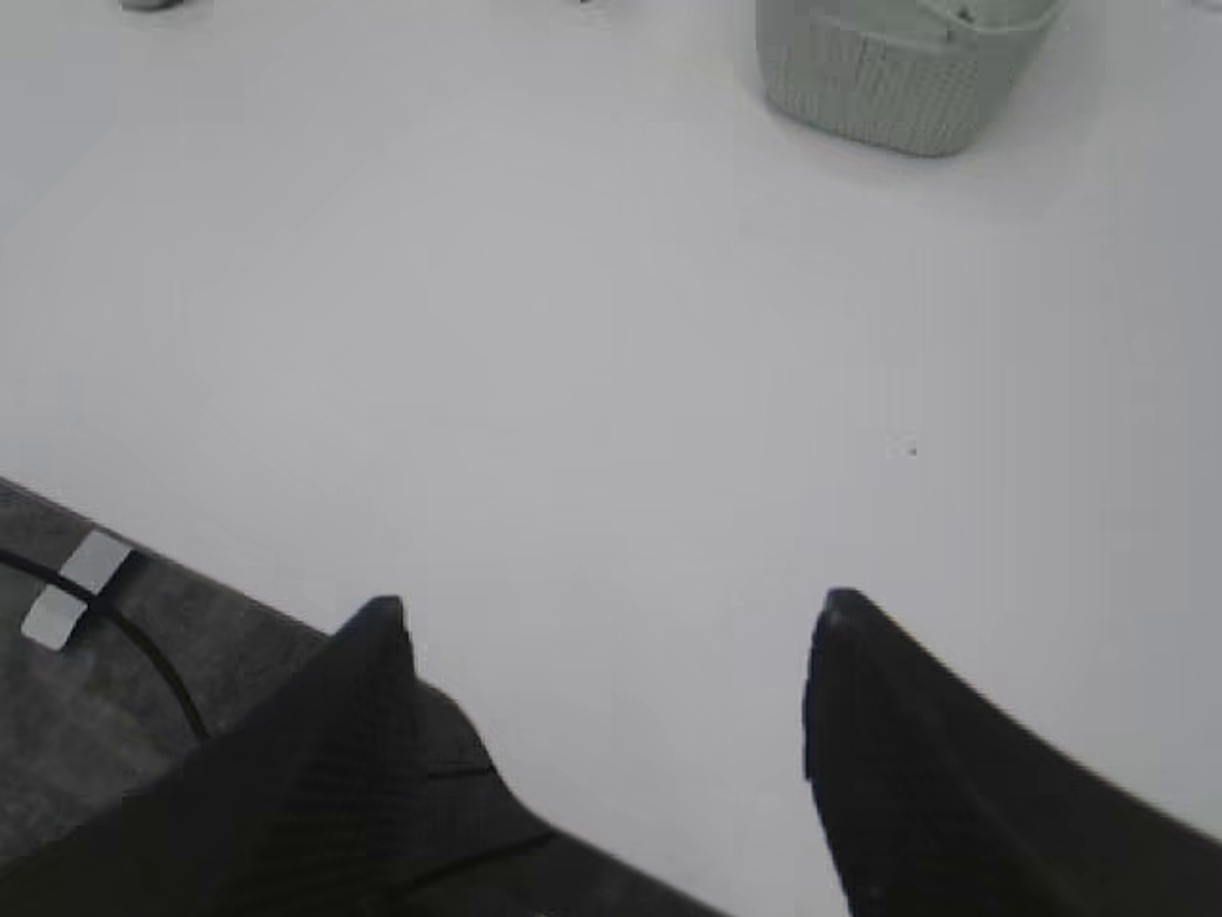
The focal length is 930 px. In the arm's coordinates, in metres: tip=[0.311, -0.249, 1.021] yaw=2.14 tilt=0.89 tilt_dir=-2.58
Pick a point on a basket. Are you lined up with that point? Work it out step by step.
Basket: pixel (902, 75)
Where the gripper would land if lowered straight down: (584, 796)
Error right in the image ≈ 0.156 m
Error up in the image ≈ 0.327 m
Image right, in the arm's axes = (cos(yaw), sin(yaw)) = (cos(2.14), sin(2.14)) = (-0.539, 0.842)
Image up, in the arm's axes = (-sin(yaw), cos(yaw)) = (-0.842, -0.539)
Move = error right × image right + error up × image up = 0.156 × (-0.539, 0.842) + 0.327 × (-0.842, -0.539) = (-0.359, -0.045) m
Target = tip + move = (0.311, -0.249) + (-0.359, -0.045) = (-0.048, -0.294) m
Length of the move = √((-0.359)² + (-0.045)²) = 0.362 m
Lined up (within 0.02 m)? 0.362 ≥ 0.02, so no
